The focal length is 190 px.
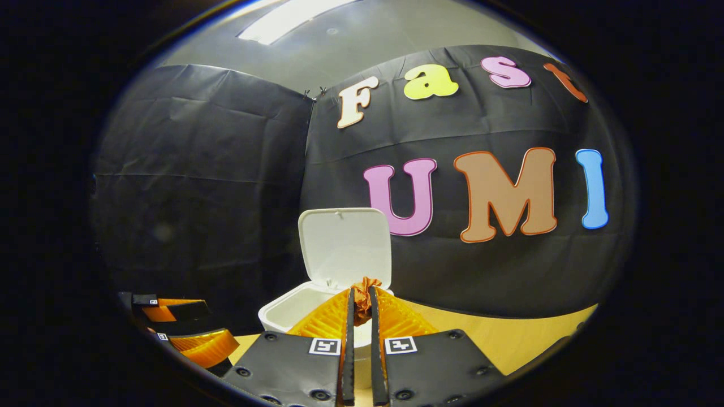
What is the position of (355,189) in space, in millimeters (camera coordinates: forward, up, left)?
(874, 171, 7)

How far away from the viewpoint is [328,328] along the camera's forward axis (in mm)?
80

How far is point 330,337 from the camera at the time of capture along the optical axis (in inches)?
2.82

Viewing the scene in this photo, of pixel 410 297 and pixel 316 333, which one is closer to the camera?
pixel 316 333

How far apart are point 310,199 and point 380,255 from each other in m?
0.866

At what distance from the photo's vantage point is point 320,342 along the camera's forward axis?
0.062 meters

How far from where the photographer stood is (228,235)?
2.656 feet

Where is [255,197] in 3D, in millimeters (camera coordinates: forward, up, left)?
(842, 137, 514)

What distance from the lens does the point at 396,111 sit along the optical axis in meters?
0.676

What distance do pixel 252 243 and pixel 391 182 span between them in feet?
2.441

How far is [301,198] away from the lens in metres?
1.116

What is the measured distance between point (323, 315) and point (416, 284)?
0.696 metres

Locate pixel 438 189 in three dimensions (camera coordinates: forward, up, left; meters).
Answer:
(0.601, 0.128, -0.282)

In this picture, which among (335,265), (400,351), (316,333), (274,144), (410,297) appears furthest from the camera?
(274,144)

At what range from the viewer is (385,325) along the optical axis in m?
0.083

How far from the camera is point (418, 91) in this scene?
587mm

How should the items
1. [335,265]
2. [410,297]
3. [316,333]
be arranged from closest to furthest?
[316,333]
[335,265]
[410,297]

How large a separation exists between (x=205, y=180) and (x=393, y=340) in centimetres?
109.8

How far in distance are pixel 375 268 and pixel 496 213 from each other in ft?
1.393

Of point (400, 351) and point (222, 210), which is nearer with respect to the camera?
point (400, 351)

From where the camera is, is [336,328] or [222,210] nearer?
[336,328]

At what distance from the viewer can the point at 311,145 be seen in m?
1.123

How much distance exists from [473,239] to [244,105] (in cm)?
134.7
